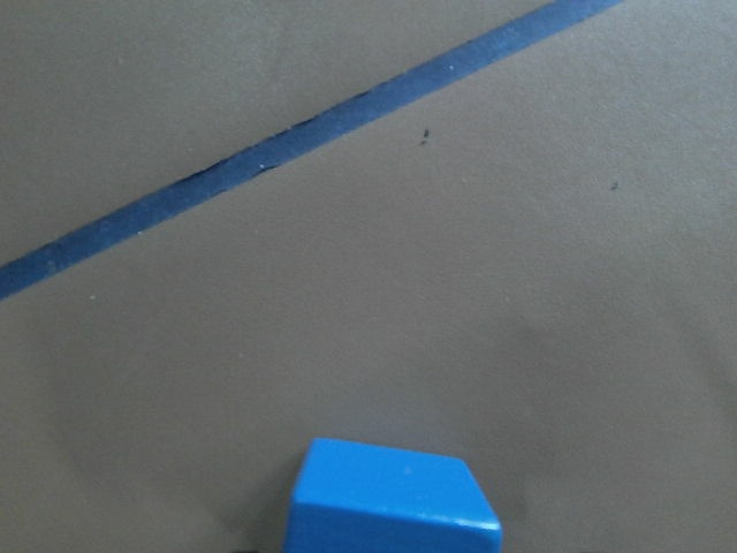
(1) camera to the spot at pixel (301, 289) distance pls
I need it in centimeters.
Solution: 17.8 cm.
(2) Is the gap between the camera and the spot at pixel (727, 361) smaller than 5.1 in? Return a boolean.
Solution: False
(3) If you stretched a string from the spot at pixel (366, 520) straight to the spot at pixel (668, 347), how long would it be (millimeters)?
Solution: 121 mm.
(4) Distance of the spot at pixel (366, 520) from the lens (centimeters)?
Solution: 12.4 cm.
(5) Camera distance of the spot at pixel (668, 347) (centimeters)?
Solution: 18.0 cm.
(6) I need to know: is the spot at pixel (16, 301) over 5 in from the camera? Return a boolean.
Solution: True
